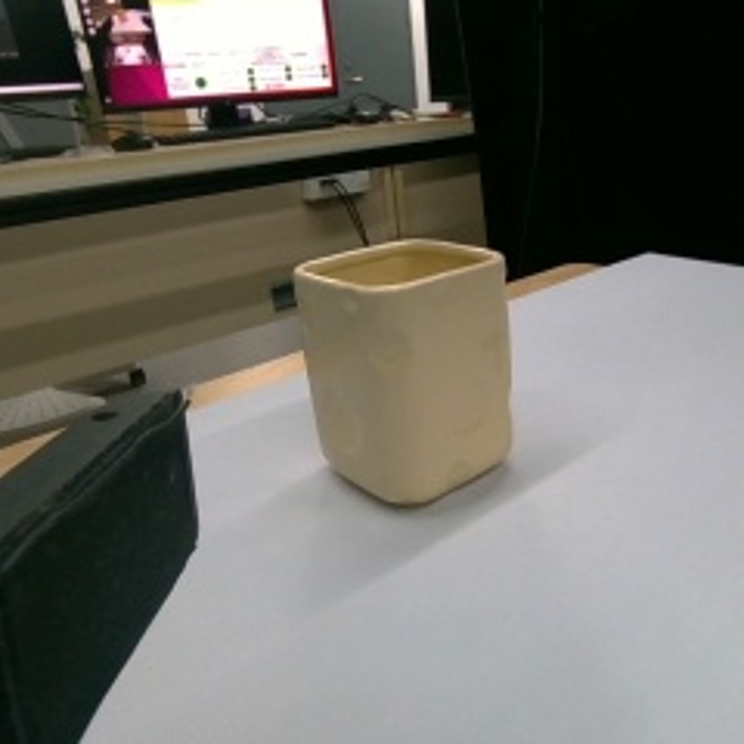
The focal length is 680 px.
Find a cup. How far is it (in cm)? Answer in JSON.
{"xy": [401, 302], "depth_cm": 27.4}
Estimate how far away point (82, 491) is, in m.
0.068
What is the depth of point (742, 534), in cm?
28.1
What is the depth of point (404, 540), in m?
0.297
